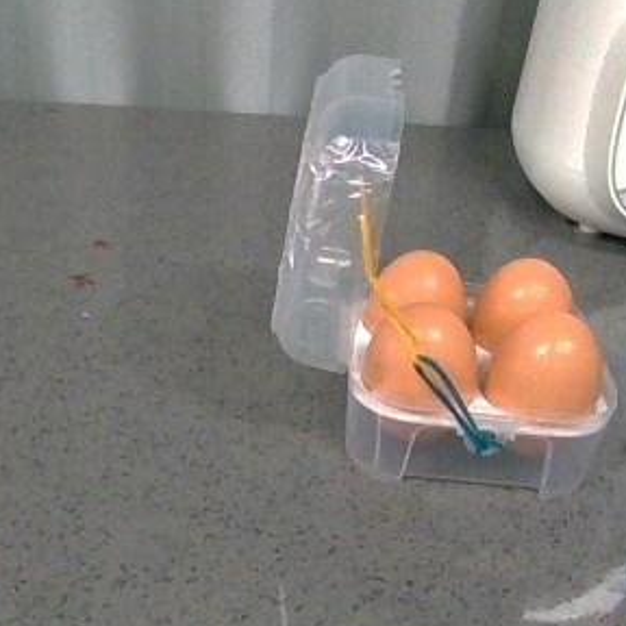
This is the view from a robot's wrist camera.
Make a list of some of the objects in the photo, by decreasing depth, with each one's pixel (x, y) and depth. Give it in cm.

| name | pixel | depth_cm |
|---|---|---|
| orange egg | [522, 290] | 34.7 |
| orange egg | [414, 277] | 34.7 |
| orange egg | [390, 372] | 31.6 |
| orange egg | [553, 364] | 30.8 |
| clear plastic container | [353, 133] | 27.8 |

